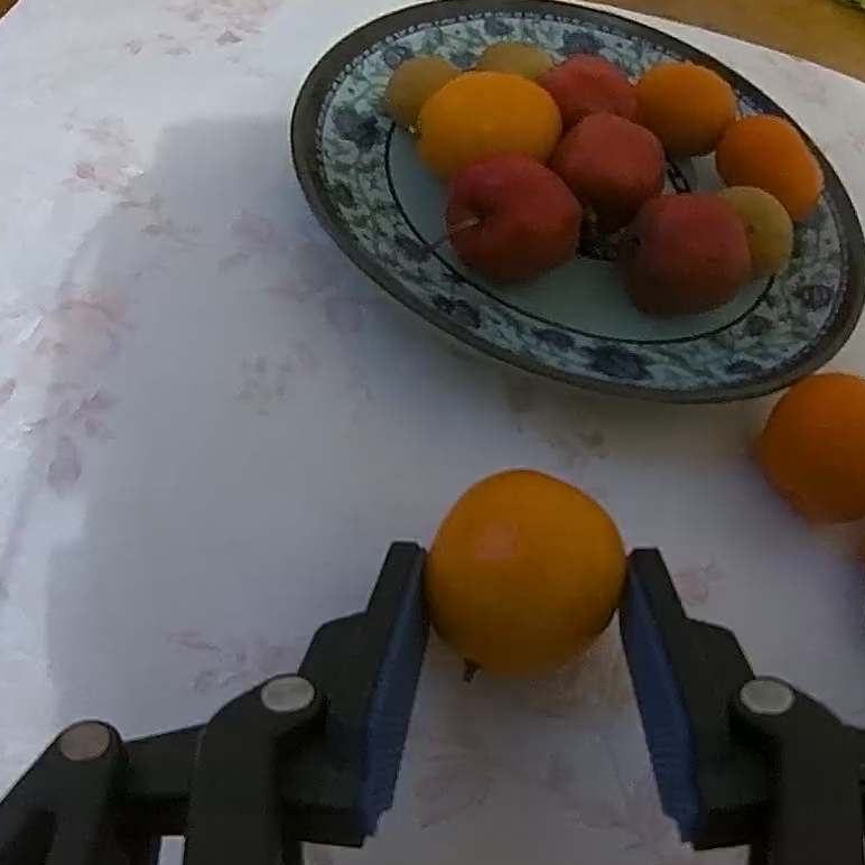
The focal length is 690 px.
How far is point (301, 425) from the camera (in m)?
0.14
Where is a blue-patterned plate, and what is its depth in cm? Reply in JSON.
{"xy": [816, 306], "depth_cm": 18.4}
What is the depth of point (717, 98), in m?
0.20
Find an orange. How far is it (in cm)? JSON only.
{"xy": [526, 585], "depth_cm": 10.4}
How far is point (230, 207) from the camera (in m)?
0.17
